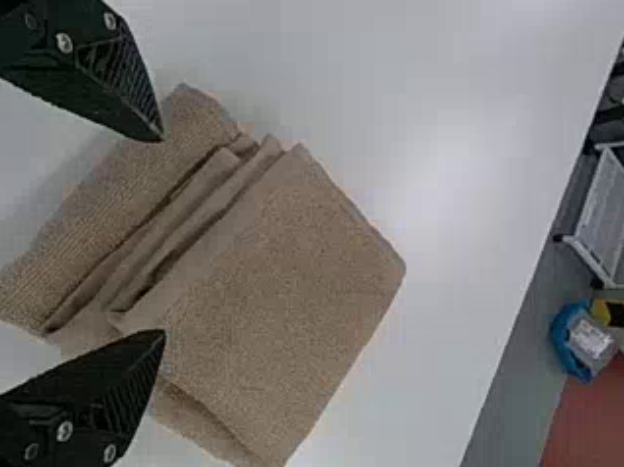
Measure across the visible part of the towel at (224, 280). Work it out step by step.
Real size: about 20.3 cm
Opposite edges: (78, 189), (353, 360)
Size in the image = sqrt((353 - 78)^2 + (360 - 189)^2) = 324 px
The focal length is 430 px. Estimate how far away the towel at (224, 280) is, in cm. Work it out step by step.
Distance = focal length * real size / size in the image = 430 * 20.3 / 324 = 26.9 cm
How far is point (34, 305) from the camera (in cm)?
22.0
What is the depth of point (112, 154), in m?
0.245
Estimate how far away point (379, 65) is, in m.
0.386
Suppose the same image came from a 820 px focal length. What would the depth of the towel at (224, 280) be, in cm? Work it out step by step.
Distance = focal length * real size / size in the image = 820 * 20.3 / 324 = 51.4 cm
